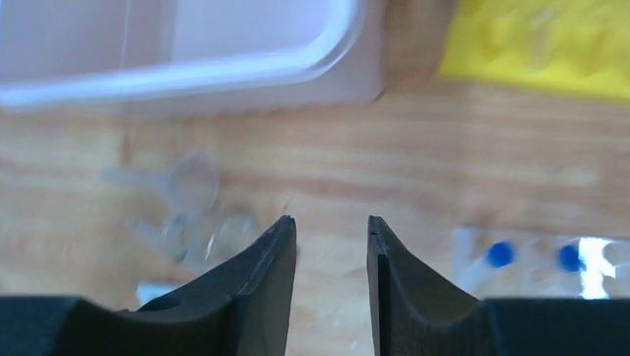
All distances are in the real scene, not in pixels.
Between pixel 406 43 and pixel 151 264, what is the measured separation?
0.317 metres

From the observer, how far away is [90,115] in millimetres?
492

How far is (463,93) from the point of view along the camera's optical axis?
31.9cm

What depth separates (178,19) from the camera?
0.452m

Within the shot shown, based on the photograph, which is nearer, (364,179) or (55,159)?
(364,179)

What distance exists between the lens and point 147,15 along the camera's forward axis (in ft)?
1.448

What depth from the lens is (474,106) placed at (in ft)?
1.032

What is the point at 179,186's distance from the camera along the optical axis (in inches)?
16.77

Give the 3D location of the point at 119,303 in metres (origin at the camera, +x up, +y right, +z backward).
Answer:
(-0.125, -0.193, -0.440)

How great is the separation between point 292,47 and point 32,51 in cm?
20.6

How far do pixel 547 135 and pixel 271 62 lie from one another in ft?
0.666

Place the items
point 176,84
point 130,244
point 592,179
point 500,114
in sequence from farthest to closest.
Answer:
point 130,244 → point 500,114 → point 592,179 → point 176,84

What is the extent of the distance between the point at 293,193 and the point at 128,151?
20.2 cm

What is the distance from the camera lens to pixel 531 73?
0.940 feet

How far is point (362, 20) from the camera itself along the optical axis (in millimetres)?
215

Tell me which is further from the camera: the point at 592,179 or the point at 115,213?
the point at 115,213

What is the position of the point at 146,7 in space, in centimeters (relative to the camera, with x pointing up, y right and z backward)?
(17.4, -17.0, -44.0)

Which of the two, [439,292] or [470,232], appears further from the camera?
[470,232]

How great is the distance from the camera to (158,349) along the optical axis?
0.160 feet

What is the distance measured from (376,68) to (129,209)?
29.5cm

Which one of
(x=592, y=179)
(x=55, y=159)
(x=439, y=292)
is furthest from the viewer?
(x=55, y=159)

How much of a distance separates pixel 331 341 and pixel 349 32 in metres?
0.243

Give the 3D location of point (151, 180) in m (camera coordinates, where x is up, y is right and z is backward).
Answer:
(-0.003, -0.164, -0.442)
